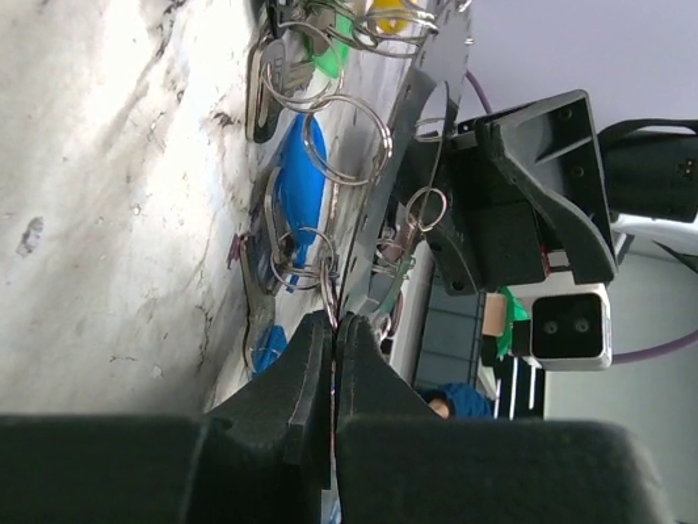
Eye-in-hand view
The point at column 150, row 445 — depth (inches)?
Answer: 1.3 in
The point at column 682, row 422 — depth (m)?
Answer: 2.958 m
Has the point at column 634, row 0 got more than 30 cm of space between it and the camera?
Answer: yes
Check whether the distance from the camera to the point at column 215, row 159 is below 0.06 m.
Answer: no
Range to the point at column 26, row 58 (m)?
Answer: 0.056 m
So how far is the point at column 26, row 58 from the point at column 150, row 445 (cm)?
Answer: 4.6 cm
